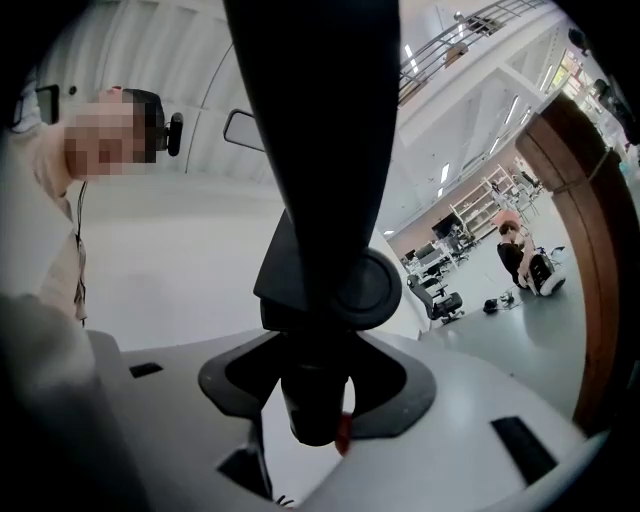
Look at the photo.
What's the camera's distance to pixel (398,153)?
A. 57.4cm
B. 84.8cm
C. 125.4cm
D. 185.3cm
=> D
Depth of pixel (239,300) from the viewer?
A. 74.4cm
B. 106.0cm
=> A
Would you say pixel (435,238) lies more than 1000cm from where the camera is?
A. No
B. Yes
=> A
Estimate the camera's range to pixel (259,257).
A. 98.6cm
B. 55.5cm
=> A
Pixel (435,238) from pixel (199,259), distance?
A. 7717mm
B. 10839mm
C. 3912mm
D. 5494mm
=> A
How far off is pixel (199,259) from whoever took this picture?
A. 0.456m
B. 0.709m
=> B
